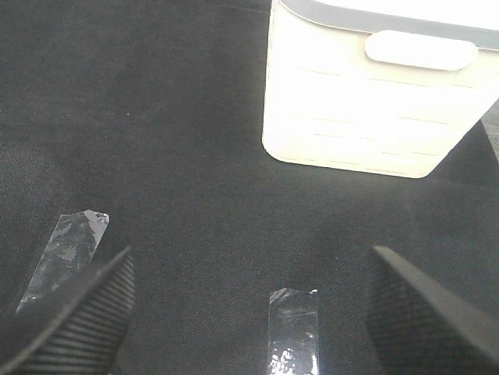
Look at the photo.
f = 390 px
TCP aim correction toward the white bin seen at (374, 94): 0.122 metres to the right, 0.011 metres up
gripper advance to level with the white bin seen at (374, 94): 0.265 metres
